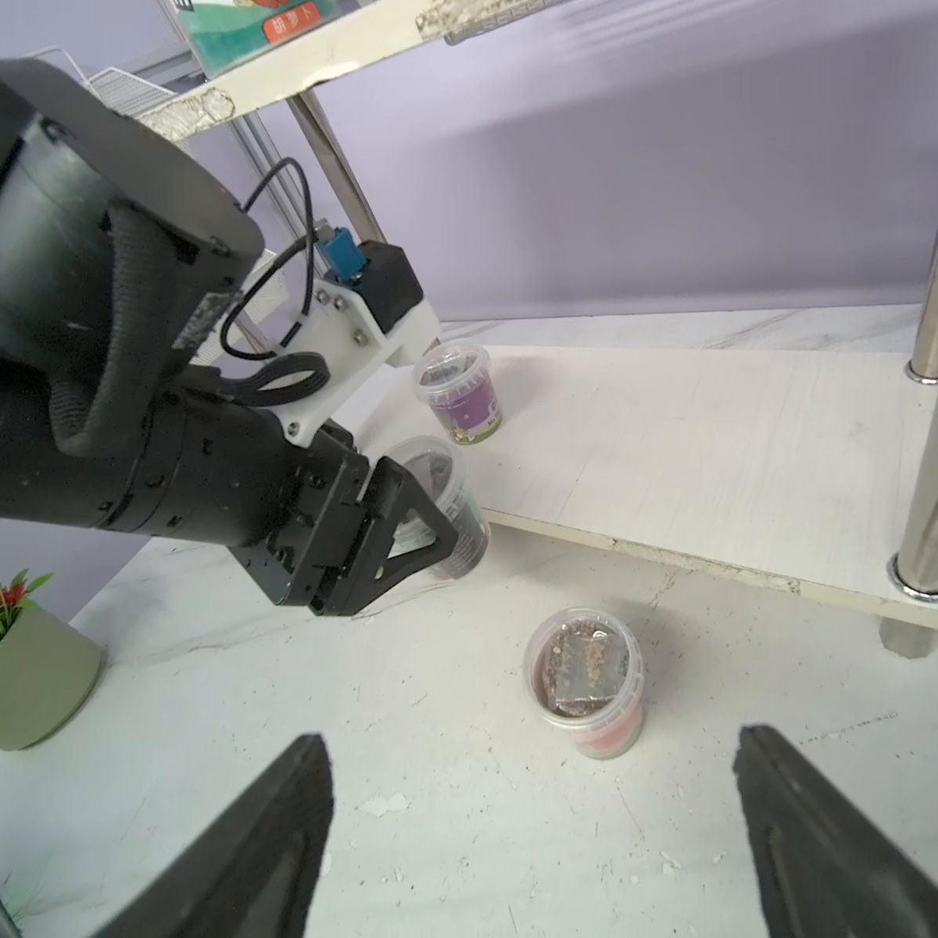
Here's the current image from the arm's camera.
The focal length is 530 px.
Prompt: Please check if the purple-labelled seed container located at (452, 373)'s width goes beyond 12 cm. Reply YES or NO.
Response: NO.

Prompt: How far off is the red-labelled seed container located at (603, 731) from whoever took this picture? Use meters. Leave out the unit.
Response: 0.279

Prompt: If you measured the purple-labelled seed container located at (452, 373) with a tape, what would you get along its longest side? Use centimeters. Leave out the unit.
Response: 8.7

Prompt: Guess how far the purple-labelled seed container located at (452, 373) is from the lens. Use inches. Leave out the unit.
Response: 17.8

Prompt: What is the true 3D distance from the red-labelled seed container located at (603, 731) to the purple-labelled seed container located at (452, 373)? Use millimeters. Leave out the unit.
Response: 287

